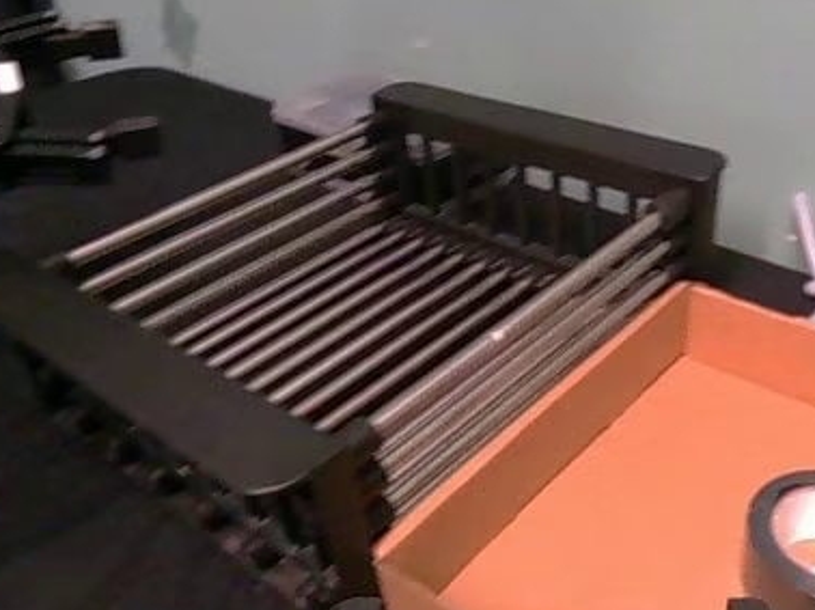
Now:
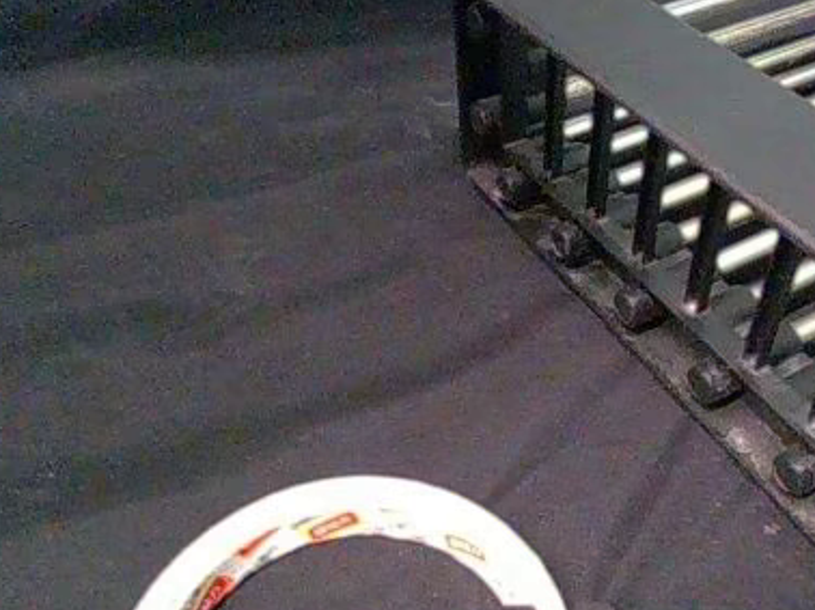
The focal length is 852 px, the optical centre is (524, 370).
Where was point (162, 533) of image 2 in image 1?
out of view
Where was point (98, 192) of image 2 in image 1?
out of view
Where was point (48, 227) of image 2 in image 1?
out of view
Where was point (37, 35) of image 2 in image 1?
out of view
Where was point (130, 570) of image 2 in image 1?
out of view
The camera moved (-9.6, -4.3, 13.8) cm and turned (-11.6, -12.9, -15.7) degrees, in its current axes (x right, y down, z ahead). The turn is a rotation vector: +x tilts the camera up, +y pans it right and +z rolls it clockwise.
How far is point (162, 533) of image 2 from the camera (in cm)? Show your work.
In image 1: out of view, so can't triangulate
Depth: about 19.8 cm
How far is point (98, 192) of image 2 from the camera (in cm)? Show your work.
In image 1: out of view, so can't triangulate
Depth: about 29.1 cm
